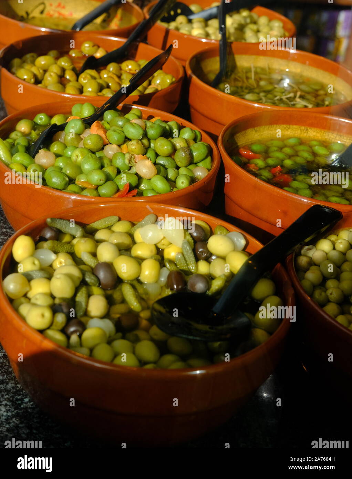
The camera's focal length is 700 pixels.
| camera-to-black serving ladle at <226, 308> distance (cm) | 66 |
| max-extent winner the cornichon at <66, 226> vs the clay bowl rim at <216, 41> | clay bowl rim |
| further back: the spoon handle at <275, 254> or the clay bowl rim at <216, 41> | clay bowl rim |
| width (the spoon handle at <275, 254>) (cm) | 2 |
| straight-line distance the spoon handle at <275, 254> to the clay bowl rim at <216, 41> (cm) | 57 |
| the black serving ladle at <226, 308> ↔ the cornichon at <66, 226> distance (cm) | 19 |
